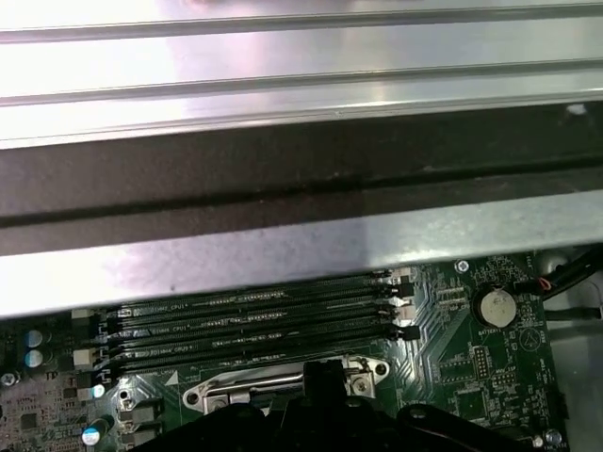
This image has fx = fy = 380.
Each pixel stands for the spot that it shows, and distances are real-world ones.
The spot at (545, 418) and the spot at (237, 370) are 16.5 centimeters apart.
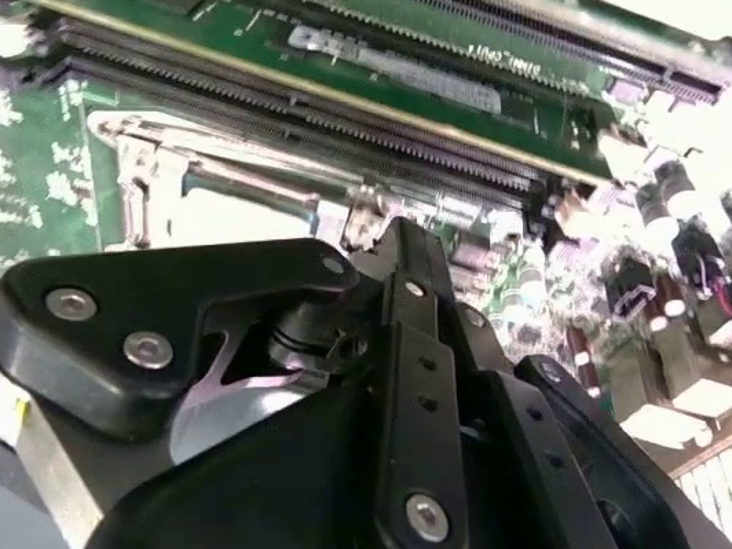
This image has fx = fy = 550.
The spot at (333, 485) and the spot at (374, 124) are 10.0 centimeters apart.
